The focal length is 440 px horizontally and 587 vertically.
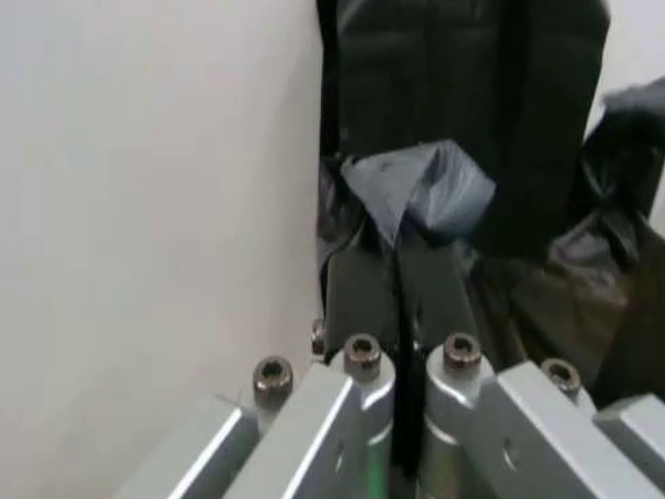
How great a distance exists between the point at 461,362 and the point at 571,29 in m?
0.447

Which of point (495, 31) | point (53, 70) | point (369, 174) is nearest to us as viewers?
point (369, 174)

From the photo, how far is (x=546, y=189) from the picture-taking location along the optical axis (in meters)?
0.502

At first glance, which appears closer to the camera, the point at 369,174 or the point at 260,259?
the point at 369,174

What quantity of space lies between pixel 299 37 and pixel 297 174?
9.7 centimetres

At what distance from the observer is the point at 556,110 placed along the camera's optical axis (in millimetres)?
465

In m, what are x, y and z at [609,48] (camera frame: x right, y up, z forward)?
(0.337, 0.183, 0.515)

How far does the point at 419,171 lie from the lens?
135 millimetres

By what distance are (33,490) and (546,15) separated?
626 mm

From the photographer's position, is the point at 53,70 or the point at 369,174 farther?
the point at 53,70

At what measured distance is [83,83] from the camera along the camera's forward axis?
344mm

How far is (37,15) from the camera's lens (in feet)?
1.046

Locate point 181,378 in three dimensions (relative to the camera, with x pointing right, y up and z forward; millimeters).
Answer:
(-157, -102, 471)

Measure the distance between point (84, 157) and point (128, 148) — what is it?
33mm

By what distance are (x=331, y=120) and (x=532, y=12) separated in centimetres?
21.5

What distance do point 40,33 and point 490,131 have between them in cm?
40.1

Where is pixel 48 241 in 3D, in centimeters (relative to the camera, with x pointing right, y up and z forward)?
(-23.7, 0.5, 37.6)

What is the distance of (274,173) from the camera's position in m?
0.425

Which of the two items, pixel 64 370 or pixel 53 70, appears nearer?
pixel 53 70

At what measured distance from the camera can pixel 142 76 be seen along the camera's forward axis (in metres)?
0.356

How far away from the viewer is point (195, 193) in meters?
0.406

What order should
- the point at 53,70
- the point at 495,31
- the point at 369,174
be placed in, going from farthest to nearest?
the point at 495,31 > the point at 53,70 > the point at 369,174

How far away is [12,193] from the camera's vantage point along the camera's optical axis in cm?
35.4
